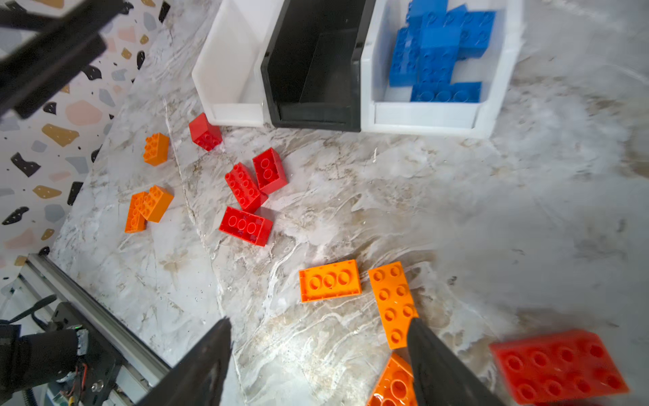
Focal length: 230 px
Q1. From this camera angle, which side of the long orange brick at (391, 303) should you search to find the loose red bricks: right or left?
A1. Left

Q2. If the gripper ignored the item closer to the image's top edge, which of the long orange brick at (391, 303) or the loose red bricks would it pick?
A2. The long orange brick

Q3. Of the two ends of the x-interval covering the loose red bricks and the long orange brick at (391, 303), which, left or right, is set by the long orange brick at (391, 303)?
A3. Right

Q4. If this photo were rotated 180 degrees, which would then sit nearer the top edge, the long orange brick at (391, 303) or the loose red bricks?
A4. The long orange brick

